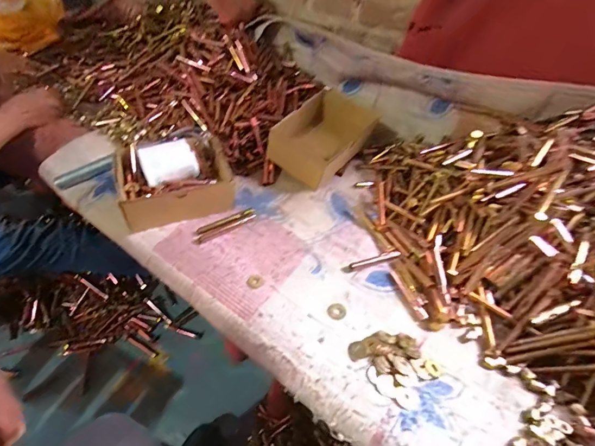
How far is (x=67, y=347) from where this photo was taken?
0.863m

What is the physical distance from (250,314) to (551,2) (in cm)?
69.6

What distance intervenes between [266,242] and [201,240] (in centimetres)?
10.6

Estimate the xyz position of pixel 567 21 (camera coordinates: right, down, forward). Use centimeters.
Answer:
(44.1, -33.2, 61.7)

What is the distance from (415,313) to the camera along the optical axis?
50.9 centimetres

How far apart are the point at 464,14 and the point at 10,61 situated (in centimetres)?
112.9

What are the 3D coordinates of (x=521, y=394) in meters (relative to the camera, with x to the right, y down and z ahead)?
(0.272, 0.211, 0.455)

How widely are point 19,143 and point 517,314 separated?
99.3cm

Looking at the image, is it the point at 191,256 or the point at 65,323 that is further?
the point at 65,323

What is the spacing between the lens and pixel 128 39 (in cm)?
95.3

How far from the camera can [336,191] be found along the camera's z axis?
68.0cm

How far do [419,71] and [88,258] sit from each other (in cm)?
93.2

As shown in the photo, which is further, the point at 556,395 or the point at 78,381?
the point at 78,381

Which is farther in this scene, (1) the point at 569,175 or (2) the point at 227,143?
(2) the point at 227,143

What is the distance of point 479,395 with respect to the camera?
0.446 m

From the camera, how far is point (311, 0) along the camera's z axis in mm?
802

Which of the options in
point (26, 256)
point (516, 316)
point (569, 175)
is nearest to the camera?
point (516, 316)

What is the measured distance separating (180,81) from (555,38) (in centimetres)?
70.9

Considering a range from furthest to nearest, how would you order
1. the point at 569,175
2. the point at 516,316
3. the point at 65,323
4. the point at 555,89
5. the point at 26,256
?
the point at 65,323 → the point at 26,256 → the point at 555,89 → the point at 569,175 → the point at 516,316

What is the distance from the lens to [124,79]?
82.9 centimetres

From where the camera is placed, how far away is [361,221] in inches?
24.40

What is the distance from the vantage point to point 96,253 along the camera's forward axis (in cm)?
91.5

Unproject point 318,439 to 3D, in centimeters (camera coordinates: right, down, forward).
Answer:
(4.3, 47.5, 76.2)
